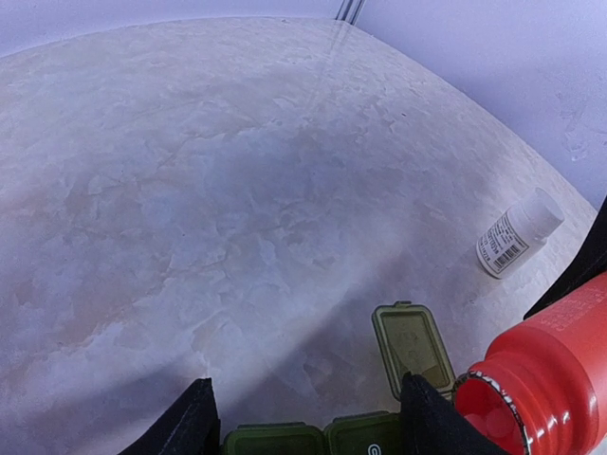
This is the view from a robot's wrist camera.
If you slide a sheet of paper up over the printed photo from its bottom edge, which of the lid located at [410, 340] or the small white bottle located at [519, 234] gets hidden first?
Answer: The lid
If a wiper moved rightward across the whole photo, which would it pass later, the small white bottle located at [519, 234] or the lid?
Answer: The small white bottle
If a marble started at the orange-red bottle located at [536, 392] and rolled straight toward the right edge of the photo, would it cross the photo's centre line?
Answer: No
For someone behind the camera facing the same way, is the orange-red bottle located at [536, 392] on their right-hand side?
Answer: Yes
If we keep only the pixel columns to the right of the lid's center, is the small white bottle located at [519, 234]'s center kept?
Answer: Yes
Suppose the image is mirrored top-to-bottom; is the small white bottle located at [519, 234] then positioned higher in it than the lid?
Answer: No
